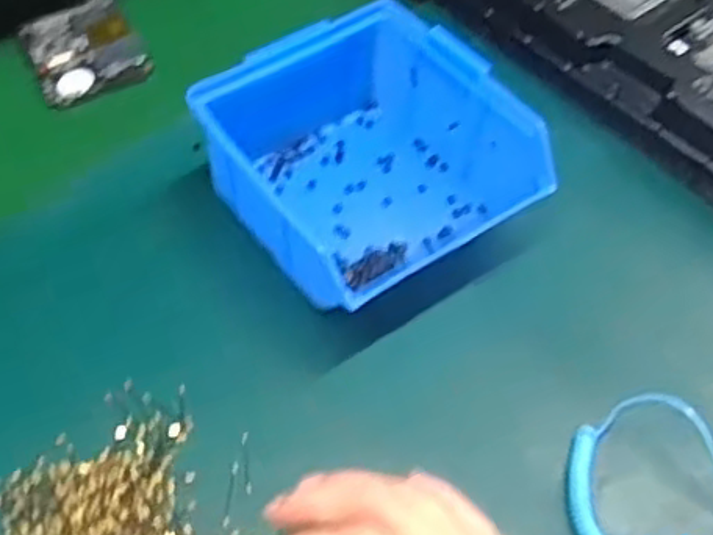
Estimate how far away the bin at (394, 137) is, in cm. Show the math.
Opposite edges: (237, 219), (490, 69)
Real size: about 14.3 cm
Apparent size = sqrt((490 - 237)^2 + (219 - 69)^2) = 294 px
Focal length: about 900 px
Distance from the camera = focal length * real size / apparent size = 900 * 14.3 / 294 = 43.8 cm
